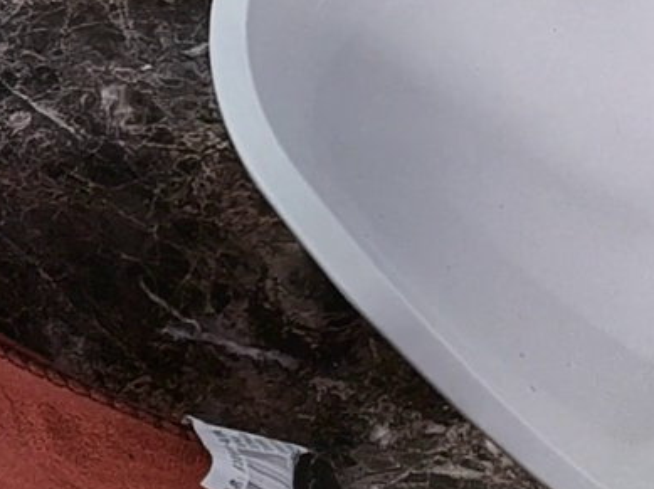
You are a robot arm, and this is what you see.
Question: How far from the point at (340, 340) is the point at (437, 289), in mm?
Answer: About 39 millimetres.

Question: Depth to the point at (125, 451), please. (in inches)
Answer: About 6.5 inches from the camera.

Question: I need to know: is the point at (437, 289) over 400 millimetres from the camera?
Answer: No

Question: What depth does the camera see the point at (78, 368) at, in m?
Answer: It's about 0.183 metres away.

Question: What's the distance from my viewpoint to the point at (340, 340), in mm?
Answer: Depth: 197 millimetres.

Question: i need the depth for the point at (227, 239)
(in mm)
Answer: Somewhere near 194 millimetres.

